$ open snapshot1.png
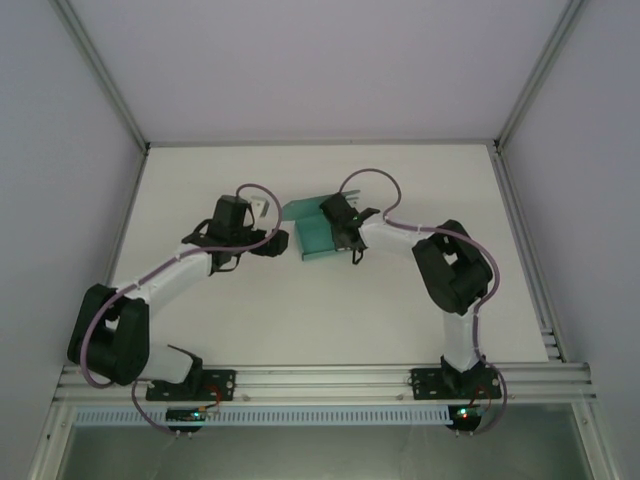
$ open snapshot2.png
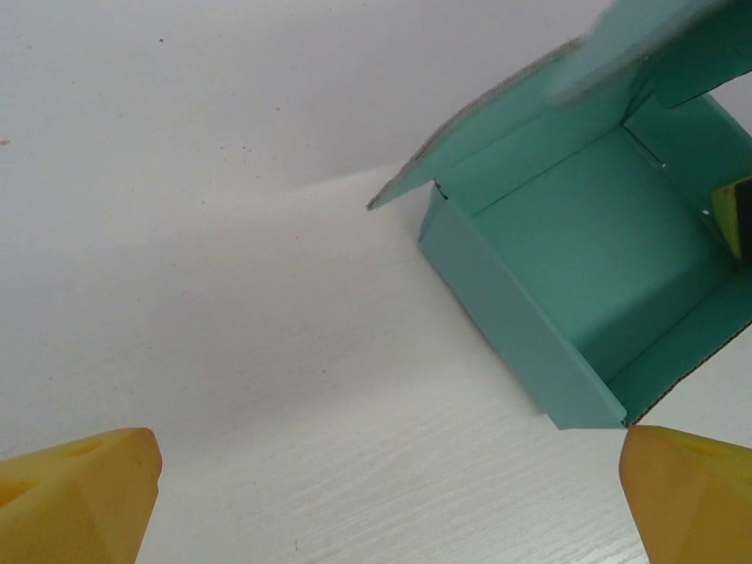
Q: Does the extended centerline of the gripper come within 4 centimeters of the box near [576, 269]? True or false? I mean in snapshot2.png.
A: False
